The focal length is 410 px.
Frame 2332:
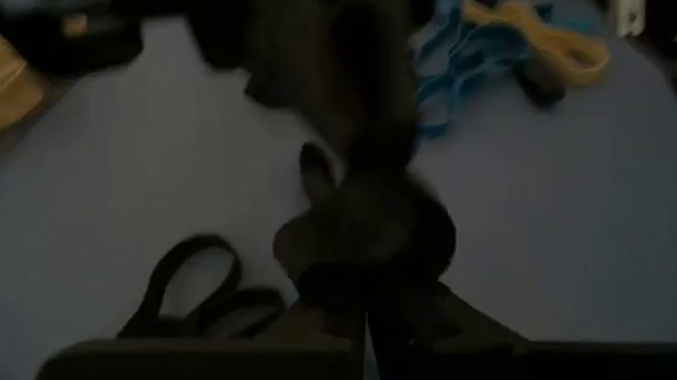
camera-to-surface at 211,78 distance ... 405 millimeters
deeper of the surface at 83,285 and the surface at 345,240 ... the surface at 83,285
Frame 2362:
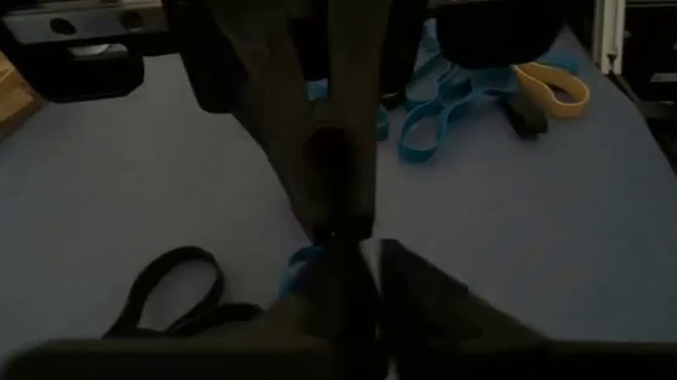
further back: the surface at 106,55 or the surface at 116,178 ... the surface at 116,178
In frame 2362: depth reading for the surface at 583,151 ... 339 millimeters
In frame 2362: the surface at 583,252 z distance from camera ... 275 millimeters
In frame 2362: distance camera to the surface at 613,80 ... 410 millimeters
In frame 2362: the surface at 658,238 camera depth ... 282 millimeters
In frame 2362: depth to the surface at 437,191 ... 312 millimeters
